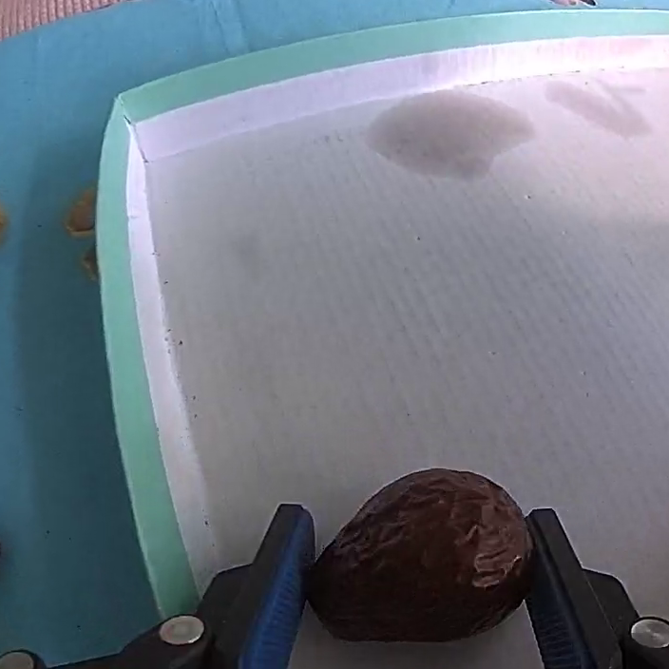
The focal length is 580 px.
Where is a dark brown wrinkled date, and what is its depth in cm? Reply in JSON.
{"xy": [434, 562], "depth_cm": 10.0}
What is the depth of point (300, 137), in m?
0.191
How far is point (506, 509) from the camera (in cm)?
10.8
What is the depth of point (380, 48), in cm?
18.7
